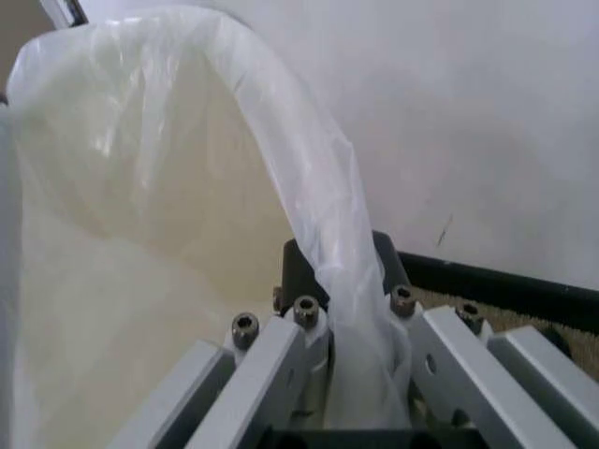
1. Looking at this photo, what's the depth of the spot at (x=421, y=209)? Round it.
Roughly 45 cm.
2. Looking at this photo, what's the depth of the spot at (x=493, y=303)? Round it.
Roughly 44 cm.
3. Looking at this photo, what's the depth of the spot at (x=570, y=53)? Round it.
Roughly 27 cm.
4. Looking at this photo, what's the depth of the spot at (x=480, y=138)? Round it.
Roughly 35 cm.
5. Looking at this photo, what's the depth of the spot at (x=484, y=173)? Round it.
Roughly 37 cm.
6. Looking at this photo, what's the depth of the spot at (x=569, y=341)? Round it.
Roughly 37 cm.
